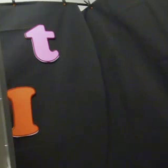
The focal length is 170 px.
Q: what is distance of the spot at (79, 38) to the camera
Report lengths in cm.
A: 102.7
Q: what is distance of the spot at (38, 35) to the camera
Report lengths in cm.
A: 91.8
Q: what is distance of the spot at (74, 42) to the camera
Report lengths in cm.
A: 100.8
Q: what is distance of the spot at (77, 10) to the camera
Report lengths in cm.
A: 108.1
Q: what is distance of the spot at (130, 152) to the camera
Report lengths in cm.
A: 90.3
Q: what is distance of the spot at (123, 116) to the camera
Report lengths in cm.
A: 96.6
